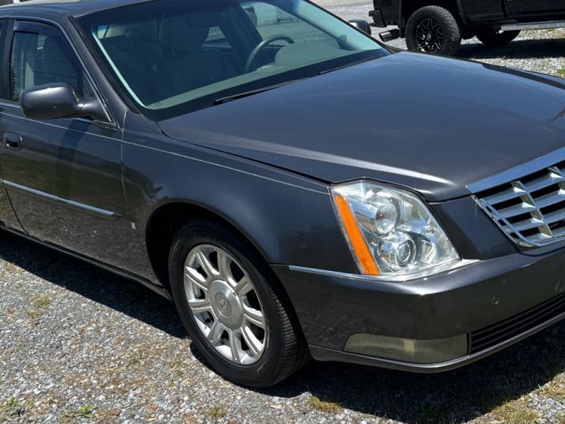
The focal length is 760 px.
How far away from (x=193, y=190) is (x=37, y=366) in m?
1.46

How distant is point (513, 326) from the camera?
9.02 feet

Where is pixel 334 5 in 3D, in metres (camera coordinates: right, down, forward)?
(2.10, -8.27, 29.90)

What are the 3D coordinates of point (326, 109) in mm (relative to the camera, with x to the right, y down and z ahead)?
(192, -443, 3250)

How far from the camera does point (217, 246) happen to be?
10.3 ft

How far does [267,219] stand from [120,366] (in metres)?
1.37

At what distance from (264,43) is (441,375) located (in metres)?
2.02

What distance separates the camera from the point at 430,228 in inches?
103

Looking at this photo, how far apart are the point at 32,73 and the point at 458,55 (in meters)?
8.40

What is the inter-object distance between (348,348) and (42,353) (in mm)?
1943

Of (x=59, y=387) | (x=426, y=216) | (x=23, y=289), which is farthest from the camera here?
(x=23, y=289)

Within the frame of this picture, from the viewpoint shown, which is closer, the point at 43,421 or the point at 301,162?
the point at 301,162

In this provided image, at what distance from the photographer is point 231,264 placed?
317 cm

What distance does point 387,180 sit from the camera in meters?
2.67

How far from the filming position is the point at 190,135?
325cm

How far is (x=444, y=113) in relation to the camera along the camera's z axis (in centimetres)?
311

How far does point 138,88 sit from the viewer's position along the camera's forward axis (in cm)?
365

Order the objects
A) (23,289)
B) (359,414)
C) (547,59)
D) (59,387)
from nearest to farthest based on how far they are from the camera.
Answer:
(359,414)
(59,387)
(23,289)
(547,59)

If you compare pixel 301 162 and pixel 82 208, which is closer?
pixel 301 162

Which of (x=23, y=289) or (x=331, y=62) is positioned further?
(x=23, y=289)

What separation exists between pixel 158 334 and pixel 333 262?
63.4 inches

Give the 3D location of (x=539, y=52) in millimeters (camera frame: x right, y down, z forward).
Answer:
(3803, -2357, 10898)

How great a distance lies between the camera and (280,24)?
4391mm
